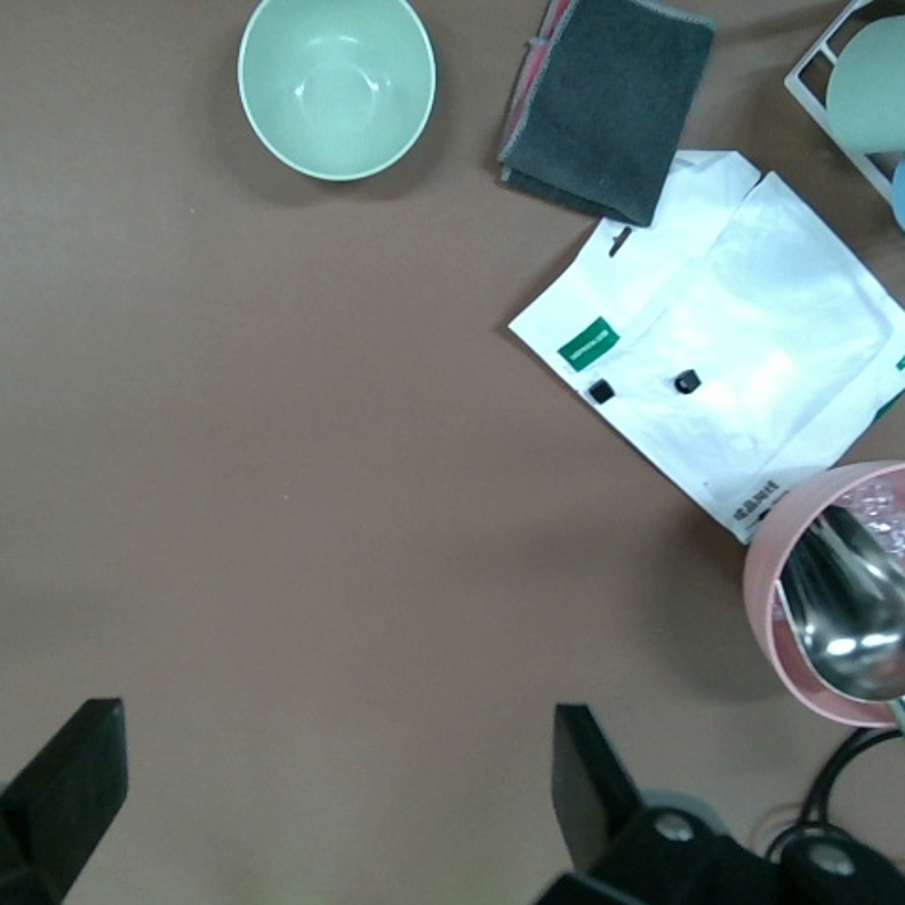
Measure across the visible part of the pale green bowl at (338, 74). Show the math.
Actual span ≈ 12.2 cm
Opposite edges: (240, 90), (434, 90)
Span in pixels = 434 − 240 = 194 px
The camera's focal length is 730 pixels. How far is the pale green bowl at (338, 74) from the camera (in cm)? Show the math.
Distance = focal length × actual span ÷ span in pixels = 730 × 12.2 ÷ 194 = 45.9 cm
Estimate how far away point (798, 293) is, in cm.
54.0
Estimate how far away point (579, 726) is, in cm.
13.4
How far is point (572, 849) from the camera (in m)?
0.133
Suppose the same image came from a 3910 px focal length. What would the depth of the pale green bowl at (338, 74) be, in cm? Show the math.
Distance = focal length × actual span ÷ span in pixels = 3910 × 12.2 ÷ 194 = 245.9 cm
